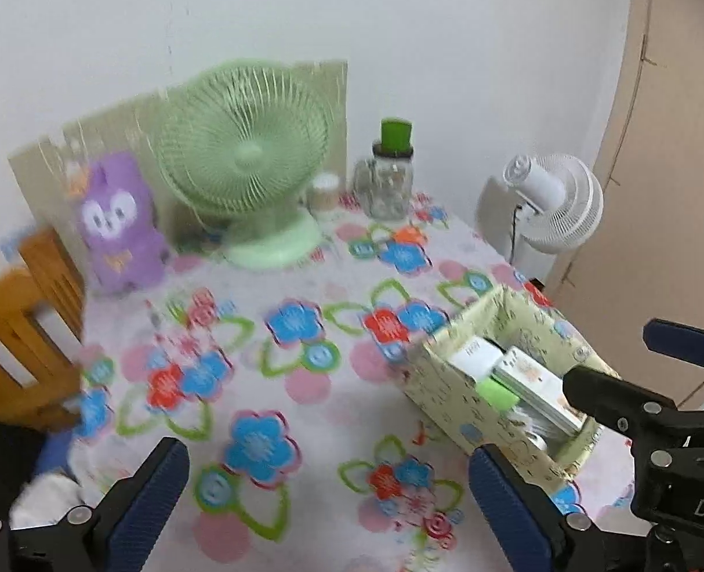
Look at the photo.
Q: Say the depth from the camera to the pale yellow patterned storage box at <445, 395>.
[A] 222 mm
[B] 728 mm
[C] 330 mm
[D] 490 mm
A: [C]
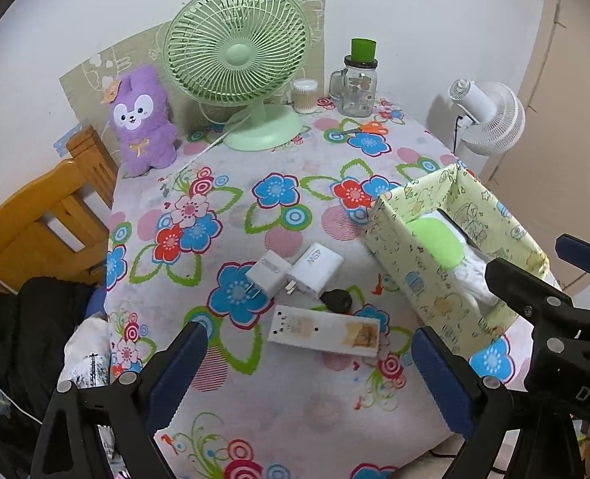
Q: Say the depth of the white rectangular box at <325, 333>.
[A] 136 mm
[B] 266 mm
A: [B]
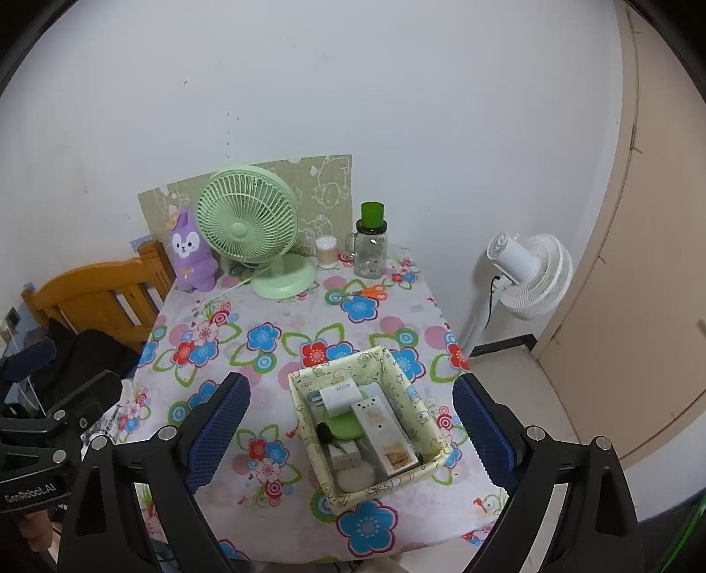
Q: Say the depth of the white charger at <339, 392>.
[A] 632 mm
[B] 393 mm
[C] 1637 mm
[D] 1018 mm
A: [B]
